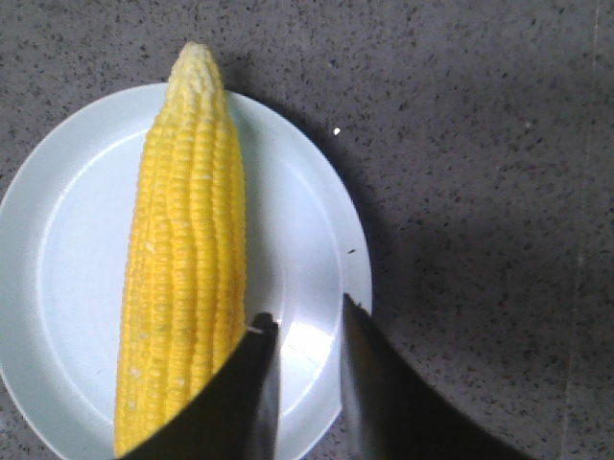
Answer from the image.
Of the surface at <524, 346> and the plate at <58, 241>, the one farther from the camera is the plate at <58, 241>.
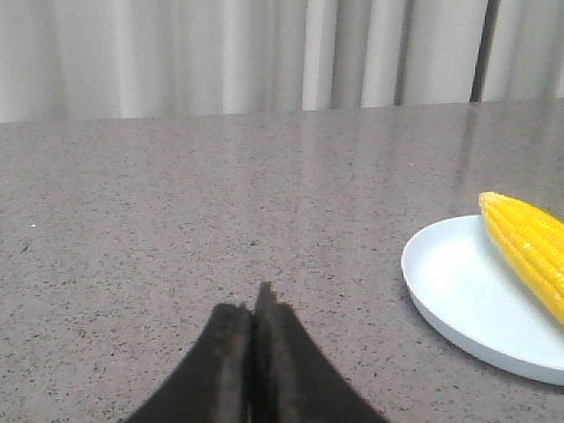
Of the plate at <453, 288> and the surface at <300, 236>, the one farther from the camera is the surface at <300, 236>.
